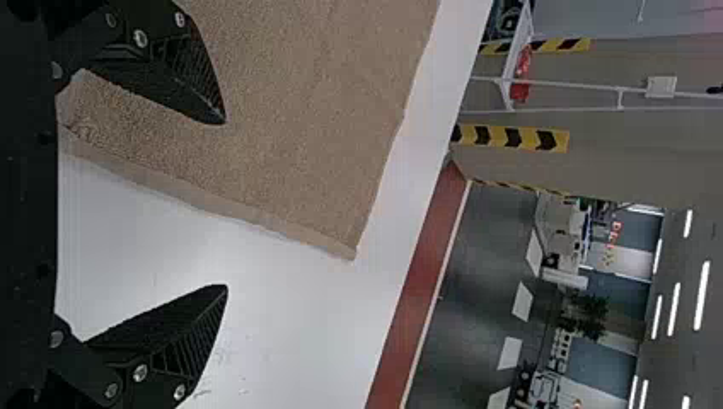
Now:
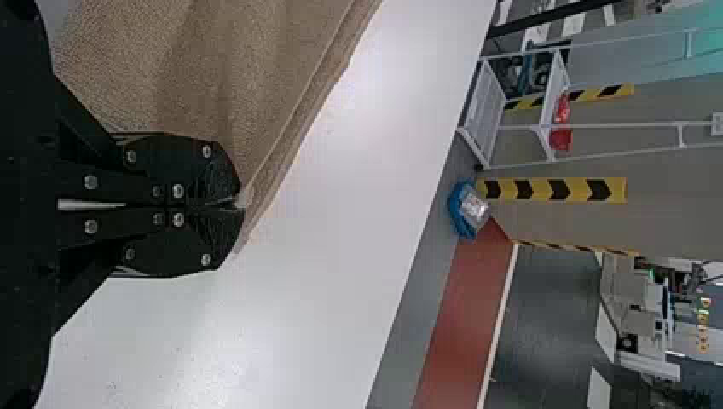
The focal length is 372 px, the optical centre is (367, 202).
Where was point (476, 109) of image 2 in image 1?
hidden
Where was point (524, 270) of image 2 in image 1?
[473, 203]
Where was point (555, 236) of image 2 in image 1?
[505, 177]
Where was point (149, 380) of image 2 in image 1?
[282, 350]
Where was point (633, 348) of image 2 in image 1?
[555, 265]
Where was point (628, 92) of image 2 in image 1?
[584, 48]
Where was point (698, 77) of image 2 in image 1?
[644, 40]
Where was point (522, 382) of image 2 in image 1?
[463, 297]
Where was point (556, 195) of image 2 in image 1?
[510, 142]
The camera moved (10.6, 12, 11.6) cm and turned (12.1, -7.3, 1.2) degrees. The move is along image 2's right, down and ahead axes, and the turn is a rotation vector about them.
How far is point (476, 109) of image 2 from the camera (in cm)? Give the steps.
Same point in image 1: hidden, so can't triangulate
Estimated depth ≈ 217.2 cm
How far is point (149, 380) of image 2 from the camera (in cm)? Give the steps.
Same point in image 1: (282, 350)
Lens distortion: small
Corrected for the turn = (282, 350) rotated by (-12.1, 7.3, -1.2) degrees = (328, 448)
Disparity in x = 328 - 149 = 179 px
Pixels from centre = 328 - 367 = -39 px
Depth = (focal length * move right - pixels from centre * move ahead) / disparity = (372 * 10.6 - (-39) * 11.6) / 179 = (3943.2 - (-452.4)) / 179 = 4395.6 / 179 = 24.6 cm
